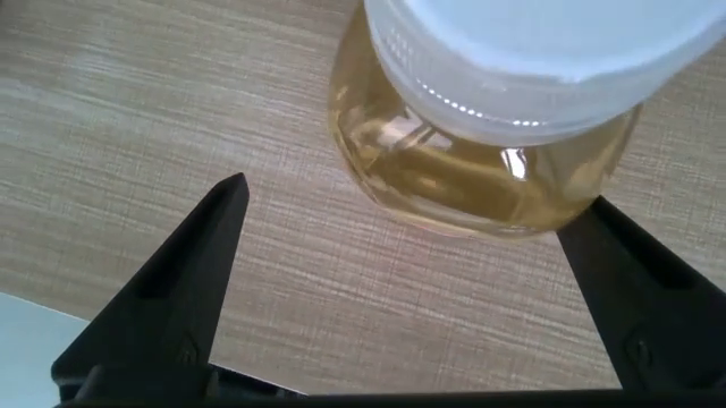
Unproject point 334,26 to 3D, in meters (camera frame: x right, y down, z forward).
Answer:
(-0.016, -0.103, 0.217)

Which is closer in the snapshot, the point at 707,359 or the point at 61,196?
the point at 707,359

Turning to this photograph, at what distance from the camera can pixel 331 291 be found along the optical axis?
0.199 metres

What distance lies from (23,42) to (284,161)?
0.199m

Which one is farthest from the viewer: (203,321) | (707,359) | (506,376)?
(506,376)

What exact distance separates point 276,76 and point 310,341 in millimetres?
151

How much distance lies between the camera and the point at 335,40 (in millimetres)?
216

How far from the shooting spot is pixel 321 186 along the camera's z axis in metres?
0.206

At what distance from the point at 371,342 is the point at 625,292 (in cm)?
13.4

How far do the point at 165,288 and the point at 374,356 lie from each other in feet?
0.457

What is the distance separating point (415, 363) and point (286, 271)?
8.3cm

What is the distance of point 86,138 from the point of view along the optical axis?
22.8 cm

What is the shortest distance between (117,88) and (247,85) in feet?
0.281

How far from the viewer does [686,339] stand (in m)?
0.067

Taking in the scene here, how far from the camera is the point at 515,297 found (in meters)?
0.188

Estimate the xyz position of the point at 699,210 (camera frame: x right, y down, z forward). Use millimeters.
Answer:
(167, 4, 182)

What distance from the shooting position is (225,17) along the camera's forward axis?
226 mm

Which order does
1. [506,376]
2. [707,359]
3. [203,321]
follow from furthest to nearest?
1. [506,376]
2. [203,321]
3. [707,359]

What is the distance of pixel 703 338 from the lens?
2.59 inches

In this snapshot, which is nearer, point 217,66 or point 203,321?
point 203,321

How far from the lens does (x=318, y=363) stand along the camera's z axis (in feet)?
0.642

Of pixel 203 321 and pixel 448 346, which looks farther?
pixel 448 346

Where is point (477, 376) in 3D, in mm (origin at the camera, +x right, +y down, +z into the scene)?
(58, 88, 186)
